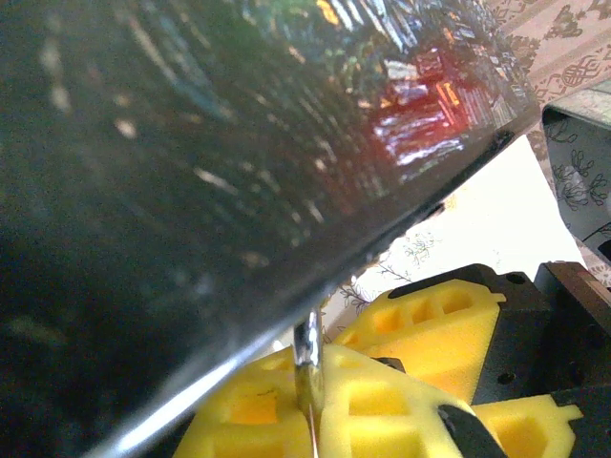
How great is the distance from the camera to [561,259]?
42.6cm

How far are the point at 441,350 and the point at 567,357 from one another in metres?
0.04

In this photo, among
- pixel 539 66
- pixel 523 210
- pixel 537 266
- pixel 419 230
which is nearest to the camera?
pixel 419 230

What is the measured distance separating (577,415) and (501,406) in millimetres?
15

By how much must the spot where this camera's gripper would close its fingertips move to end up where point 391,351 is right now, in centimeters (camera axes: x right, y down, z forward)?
(2.5, 0.5, 2.7)

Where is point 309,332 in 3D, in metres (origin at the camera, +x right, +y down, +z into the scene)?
(0.000, 0.017, 0.061)

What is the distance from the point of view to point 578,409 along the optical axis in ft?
0.28

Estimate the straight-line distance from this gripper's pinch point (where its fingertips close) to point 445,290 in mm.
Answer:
59

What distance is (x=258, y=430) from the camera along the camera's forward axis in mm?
59

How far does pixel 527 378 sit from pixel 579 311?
0.115 feet

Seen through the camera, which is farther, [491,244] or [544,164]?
[544,164]

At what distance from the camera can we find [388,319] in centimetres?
13.2

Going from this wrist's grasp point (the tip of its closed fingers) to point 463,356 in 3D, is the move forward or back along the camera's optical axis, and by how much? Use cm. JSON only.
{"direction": "forward", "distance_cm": 3.0}

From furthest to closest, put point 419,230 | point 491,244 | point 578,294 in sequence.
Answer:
point 491,244 > point 419,230 > point 578,294

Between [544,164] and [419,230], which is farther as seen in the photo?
[544,164]

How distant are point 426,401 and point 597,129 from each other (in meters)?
0.08

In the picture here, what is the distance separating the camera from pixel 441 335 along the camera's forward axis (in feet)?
0.39

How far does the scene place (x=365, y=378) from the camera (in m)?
0.07

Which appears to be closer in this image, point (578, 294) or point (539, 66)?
point (578, 294)

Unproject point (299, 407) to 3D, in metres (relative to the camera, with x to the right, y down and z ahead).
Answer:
(-0.002, 0.031, 0.064)

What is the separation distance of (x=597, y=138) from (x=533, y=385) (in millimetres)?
88

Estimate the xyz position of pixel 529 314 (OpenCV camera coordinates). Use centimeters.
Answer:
(7.0, 2.7, 11.6)

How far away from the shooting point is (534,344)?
12.3 cm

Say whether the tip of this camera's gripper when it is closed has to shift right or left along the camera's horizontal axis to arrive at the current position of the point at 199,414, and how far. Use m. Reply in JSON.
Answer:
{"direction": "left", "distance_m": 0.020}

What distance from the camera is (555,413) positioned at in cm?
8.6

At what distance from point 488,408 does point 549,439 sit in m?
0.01

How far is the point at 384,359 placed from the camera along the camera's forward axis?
115 millimetres
